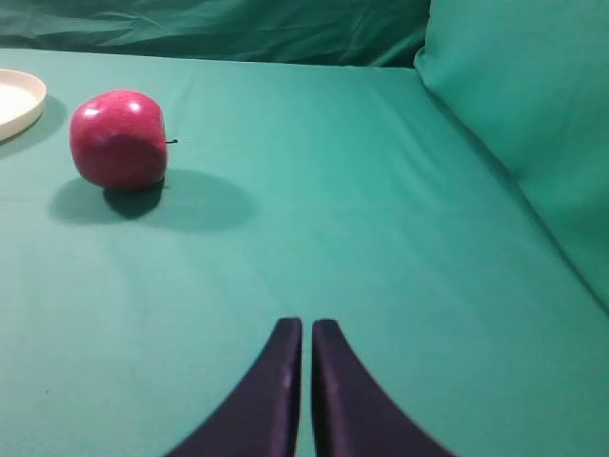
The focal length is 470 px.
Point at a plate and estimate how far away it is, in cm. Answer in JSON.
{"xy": [22, 89], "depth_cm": 53.5}
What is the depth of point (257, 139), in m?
0.49
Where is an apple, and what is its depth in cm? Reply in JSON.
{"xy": [117, 130], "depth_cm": 35.1}
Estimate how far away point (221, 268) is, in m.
0.33
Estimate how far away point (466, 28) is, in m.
0.50
